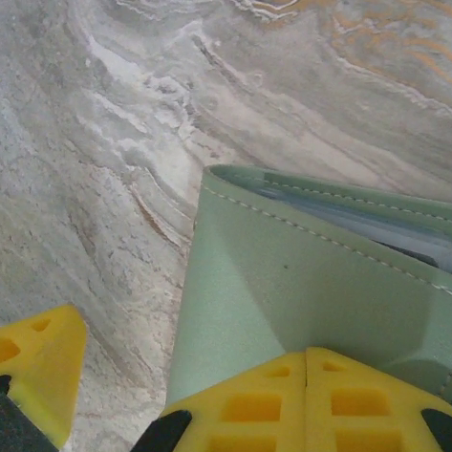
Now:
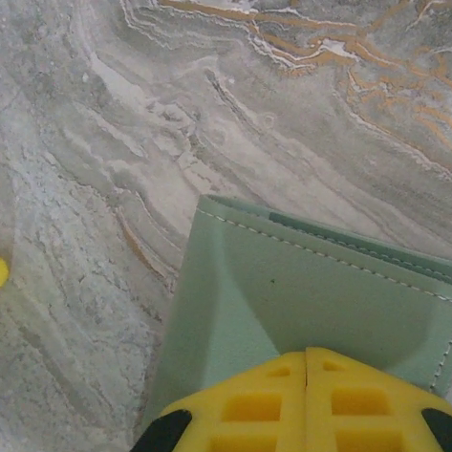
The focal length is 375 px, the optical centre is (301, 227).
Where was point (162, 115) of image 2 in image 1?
[159, 88]
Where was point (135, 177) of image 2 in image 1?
[142, 153]
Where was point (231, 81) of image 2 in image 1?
[217, 43]
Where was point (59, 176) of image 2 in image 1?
[80, 161]
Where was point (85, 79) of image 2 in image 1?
[88, 64]
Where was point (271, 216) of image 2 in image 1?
[268, 176]
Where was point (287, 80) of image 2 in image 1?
[270, 33]
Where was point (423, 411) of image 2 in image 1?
on the gripper
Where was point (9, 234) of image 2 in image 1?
[47, 220]
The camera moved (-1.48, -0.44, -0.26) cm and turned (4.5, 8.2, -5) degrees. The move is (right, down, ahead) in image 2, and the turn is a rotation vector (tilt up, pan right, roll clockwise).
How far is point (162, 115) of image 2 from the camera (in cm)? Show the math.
Same point in image 1: (159, 88)
Lens distortion: small
Corrected for the turn = (159, 88) rotated by (-4.5, -8.2, 5) degrees = (111, 98)
Disparity in x = 111 - 162 = -51 px
Pixels from centre = 111 - 301 = -190 px
Depth = (focal length · move right - pixels from centre · move ahead) / disparity = (375 · (-1.48) - (-190) · (-0.26)) / (-51) = (-555 - 49.4) / (-51) = -604.4 / (-51) = 11.9 cm
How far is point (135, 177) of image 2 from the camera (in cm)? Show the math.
Same point in image 1: (142, 153)
Lens distortion: small
Corrected for the turn = (142, 153) rotated by (-4.5, -8.2, 5) degrees = (84, 162)
Disparity in x = 84 - 135 = -51 px
Pixels from centre = 84 - 301 = -217 px
Depth = (focal length · move right - pixels from centre · move ahead) / disparity = (375 · (-1.48) - (-217) · (-0.26)) / (-51) = (-555 - 56.42) / (-51) = -611.42 / (-51) = 12.0 cm
